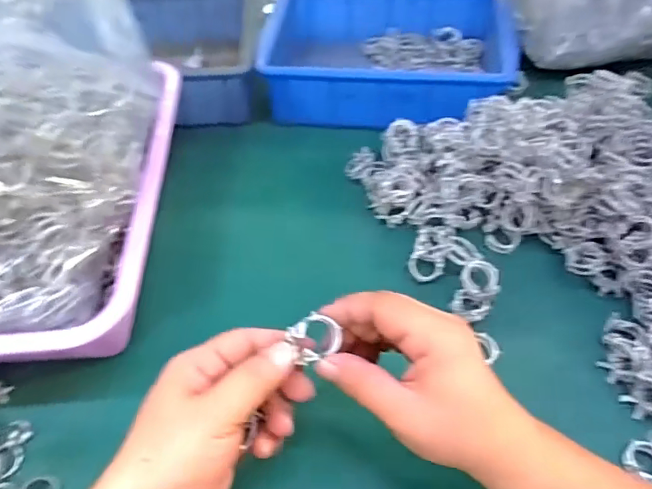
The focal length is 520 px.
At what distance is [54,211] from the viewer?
0.34 metres

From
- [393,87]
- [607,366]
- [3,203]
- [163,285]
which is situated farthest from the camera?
[393,87]

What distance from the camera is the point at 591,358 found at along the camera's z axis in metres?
0.38

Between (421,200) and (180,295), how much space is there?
0.22m

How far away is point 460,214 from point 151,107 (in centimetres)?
26.7

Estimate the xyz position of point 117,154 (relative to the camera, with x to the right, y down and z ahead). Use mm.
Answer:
(-144, -62, 359)

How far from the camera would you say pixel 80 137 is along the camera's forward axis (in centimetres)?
35.3

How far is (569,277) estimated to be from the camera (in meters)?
0.41

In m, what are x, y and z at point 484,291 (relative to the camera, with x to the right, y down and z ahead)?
(0.120, 0.035, 0.398)

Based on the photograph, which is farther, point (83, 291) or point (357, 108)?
point (357, 108)

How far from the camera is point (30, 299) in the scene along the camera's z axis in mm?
340

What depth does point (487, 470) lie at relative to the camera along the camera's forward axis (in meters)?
0.26

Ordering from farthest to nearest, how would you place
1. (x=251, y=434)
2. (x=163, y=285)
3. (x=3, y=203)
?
(x=163, y=285) > (x=3, y=203) > (x=251, y=434)

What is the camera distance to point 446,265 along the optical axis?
0.41 meters

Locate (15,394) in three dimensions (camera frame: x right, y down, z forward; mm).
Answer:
(-227, 110, 378)

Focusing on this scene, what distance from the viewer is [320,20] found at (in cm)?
61.1

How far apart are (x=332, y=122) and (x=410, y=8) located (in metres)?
0.18

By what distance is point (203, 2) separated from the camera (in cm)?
62.8

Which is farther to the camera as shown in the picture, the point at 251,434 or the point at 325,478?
the point at 325,478

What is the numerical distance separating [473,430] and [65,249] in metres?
0.28

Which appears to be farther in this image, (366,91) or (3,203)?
(366,91)

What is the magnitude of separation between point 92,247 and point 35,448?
0.463ft

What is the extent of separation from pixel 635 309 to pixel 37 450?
43.4 centimetres
